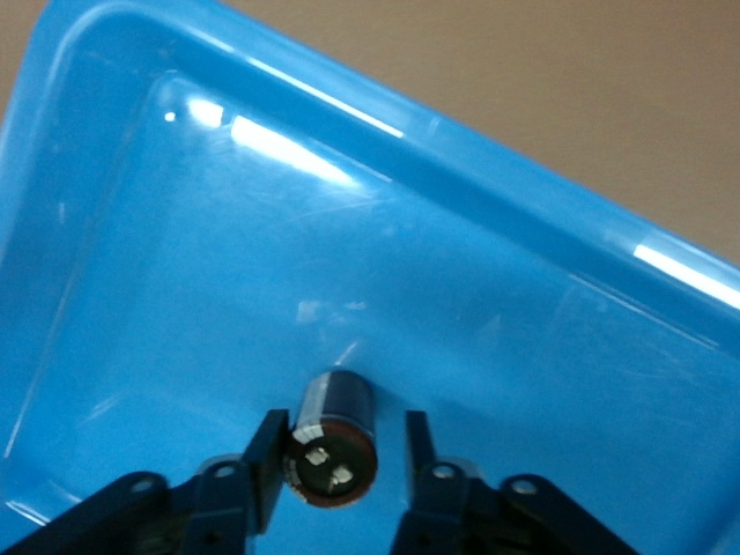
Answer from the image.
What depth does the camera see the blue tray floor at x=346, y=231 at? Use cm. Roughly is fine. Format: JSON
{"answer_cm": 18}
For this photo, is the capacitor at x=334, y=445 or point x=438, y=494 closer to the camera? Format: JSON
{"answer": "point x=438, y=494"}
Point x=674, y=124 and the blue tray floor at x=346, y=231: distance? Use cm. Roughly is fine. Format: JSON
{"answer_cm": 13}
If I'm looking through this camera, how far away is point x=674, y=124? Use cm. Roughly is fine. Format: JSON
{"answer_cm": 16}
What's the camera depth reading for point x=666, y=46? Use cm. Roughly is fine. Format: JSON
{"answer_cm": 16}
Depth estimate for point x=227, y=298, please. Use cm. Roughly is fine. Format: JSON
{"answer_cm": 19}
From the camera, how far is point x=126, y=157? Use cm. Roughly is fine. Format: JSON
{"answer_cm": 18}
